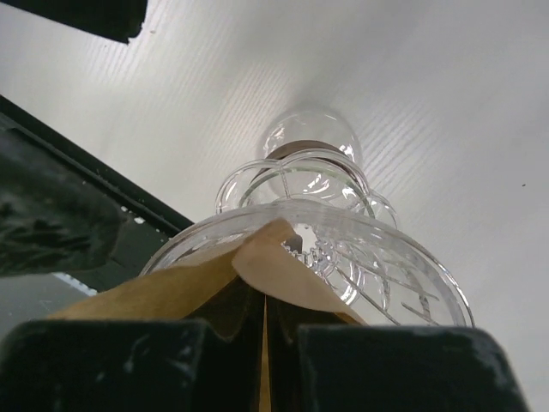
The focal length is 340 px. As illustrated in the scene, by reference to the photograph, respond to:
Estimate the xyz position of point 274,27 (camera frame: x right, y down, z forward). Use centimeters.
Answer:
(0.0, -13.7, 25.1)

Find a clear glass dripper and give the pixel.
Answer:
[377,257]

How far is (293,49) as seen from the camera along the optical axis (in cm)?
25.6

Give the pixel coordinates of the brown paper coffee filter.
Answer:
(283, 270)

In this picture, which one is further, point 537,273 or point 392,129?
point 537,273

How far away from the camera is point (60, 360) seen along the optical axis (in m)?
0.03

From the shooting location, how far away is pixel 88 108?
0.29 metres

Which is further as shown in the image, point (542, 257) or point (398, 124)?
point (542, 257)

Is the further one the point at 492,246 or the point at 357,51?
the point at 492,246

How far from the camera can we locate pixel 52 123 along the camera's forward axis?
30.4cm

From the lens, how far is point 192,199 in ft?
1.05

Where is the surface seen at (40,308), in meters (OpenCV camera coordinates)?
(-0.281, 0.120, 0.399)

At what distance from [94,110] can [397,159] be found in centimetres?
26.6

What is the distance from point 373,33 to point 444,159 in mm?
116

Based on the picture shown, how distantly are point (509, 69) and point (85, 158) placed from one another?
1.194 feet

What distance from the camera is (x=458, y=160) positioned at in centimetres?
27.6

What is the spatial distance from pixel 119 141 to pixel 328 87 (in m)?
0.19

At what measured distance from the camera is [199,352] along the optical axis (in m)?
0.03

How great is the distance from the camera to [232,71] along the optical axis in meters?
0.27
